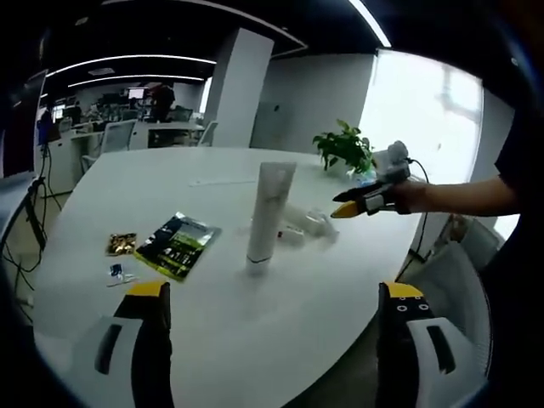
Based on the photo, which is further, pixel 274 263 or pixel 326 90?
pixel 326 90

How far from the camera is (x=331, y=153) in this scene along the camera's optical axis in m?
1.02

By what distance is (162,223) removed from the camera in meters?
0.34

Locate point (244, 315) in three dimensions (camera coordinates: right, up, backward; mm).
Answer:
(-43, -155, -211)

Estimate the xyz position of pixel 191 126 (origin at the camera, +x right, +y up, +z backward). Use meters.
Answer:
(-1.230, 1.136, -2.265)

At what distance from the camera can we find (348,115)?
2359mm

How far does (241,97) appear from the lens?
104.76 inches

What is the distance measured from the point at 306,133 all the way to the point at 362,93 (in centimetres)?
123.2

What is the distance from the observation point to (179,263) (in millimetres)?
258

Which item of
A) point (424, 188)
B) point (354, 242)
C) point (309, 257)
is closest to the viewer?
point (424, 188)

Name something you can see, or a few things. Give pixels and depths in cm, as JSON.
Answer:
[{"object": "tall white tube", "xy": [268, 212], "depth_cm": 23.6}, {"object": "white table", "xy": [127, 195], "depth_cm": 38.6}, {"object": "dark green pouch", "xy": [179, 246], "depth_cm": 29.2}]

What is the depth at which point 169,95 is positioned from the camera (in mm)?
3026

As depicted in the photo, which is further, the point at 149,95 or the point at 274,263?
the point at 149,95

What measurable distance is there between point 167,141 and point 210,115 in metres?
1.03

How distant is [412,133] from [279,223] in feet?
8.16

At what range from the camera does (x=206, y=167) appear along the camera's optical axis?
2.357 feet

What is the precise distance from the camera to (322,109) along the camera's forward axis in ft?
8.69

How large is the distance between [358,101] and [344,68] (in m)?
0.70
